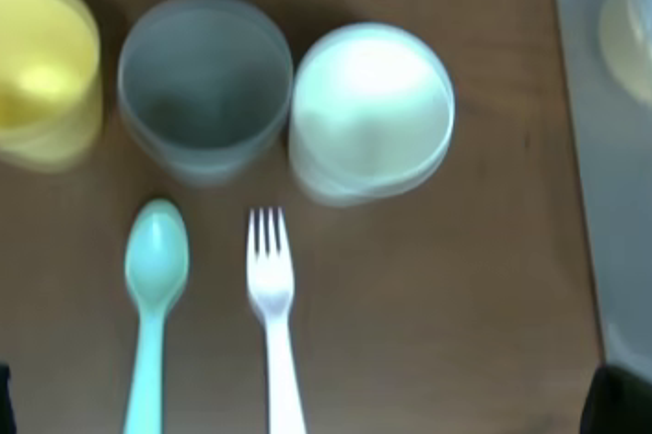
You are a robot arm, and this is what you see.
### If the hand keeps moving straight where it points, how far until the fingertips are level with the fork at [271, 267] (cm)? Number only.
20.7

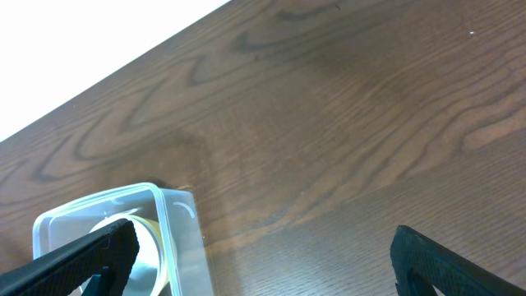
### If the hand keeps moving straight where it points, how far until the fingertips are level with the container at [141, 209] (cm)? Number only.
23.2

